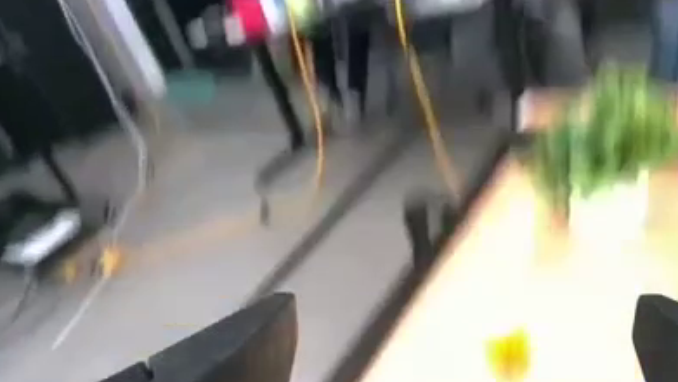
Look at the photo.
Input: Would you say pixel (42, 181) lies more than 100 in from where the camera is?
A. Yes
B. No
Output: A
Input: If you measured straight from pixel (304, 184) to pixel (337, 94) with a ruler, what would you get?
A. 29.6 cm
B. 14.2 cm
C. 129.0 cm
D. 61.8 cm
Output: D
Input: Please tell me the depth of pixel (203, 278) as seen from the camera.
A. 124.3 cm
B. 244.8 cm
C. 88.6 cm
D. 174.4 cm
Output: B
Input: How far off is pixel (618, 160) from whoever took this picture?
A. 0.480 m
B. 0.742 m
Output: A
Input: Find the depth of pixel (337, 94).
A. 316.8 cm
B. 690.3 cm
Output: A
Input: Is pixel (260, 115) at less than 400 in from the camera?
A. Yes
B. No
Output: A
